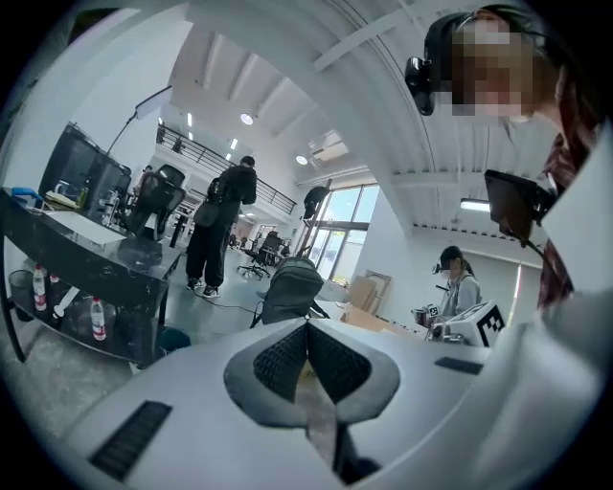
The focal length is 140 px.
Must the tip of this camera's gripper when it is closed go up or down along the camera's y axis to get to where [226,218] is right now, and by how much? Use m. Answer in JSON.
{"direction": "up", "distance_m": 0.346}

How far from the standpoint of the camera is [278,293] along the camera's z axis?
759mm

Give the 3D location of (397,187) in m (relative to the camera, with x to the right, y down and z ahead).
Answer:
(1.535, -0.997, 2.084)

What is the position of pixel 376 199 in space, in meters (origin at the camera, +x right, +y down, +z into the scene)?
(2.349, -1.544, 4.338)

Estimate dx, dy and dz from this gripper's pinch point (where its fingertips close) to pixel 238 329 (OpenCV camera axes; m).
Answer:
(-0.600, 0.693, 1.009)

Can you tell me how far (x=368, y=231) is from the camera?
424.9 centimetres

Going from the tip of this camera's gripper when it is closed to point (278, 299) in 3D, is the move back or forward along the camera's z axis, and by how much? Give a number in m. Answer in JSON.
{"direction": "forward", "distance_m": 0.667}

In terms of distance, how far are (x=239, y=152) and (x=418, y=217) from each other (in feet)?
22.425

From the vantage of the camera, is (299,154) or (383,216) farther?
(299,154)

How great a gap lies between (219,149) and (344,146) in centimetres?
503.5

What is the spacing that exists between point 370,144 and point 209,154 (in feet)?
20.333

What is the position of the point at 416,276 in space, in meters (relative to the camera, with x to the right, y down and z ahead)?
(2.572, 0.692, 2.839)

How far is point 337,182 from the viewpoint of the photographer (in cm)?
608.6

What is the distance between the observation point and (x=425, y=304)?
2473mm

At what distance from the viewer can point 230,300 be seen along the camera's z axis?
1.597m

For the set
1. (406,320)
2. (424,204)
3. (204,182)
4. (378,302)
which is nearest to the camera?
(424,204)

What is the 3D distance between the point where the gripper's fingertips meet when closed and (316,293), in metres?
0.799

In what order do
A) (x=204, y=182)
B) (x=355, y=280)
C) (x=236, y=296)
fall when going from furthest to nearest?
(x=204, y=182)
(x=355, y=280)
(x=236, y=296)

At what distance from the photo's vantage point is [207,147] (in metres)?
4.547

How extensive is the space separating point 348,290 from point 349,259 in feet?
3.930

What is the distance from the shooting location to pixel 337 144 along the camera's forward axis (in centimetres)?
458.1

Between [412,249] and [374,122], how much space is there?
297.3 cm

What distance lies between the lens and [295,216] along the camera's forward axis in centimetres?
737.6

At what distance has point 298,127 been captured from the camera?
4444mm

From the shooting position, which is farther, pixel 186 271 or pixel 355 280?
pixel 355 280

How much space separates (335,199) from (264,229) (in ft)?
12.711

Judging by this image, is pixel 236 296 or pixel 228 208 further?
pixel 236 296
